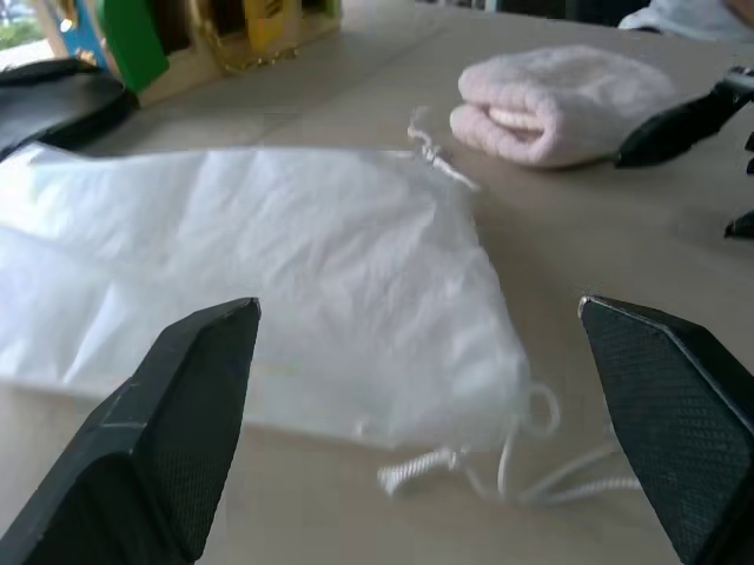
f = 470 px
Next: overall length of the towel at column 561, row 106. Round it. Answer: 6 inches
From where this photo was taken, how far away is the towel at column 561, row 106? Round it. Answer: 11 inches
